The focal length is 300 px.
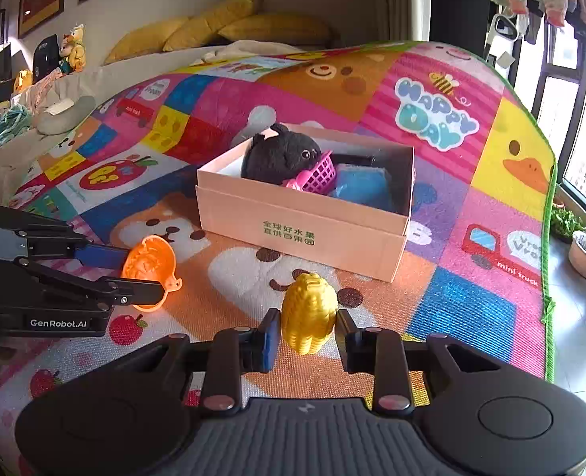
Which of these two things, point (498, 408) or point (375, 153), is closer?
point (498, 408)

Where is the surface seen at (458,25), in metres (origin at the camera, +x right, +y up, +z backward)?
(0.523, 0.700, -0.669)

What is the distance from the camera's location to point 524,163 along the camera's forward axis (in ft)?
1.207

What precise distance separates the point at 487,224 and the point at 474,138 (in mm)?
152

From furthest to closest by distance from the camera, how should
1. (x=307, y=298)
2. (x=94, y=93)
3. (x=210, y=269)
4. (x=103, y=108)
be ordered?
1. (x=94, y=93)
2. (x=103, y=108)
3. (x=210, y=269)
4. (x=307, y=298)

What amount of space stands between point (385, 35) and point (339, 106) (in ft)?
1.873

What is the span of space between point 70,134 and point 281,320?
2.774 ft

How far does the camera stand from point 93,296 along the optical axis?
0.457 ft

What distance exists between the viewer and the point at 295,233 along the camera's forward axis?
261mm

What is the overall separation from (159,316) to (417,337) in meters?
0.201

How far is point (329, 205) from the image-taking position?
23.6 centimetres

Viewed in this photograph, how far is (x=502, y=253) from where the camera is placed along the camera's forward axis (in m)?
0.302

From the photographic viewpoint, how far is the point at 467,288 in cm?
25.0

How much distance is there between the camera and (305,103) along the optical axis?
0.438 metres

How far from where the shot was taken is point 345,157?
1.290 feet

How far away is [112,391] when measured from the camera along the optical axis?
0.175ft

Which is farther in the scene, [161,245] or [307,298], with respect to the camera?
[161,245]

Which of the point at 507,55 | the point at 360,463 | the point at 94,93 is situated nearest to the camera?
the point at 360,463

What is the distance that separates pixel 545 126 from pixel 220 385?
321.9 cm

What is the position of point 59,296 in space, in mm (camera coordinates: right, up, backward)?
(-124, -29, -119)

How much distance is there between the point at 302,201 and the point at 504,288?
0.751 feet

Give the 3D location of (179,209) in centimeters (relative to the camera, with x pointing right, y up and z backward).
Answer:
(-13.8, 3.5, -34.1)

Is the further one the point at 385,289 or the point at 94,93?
the point at 94,93
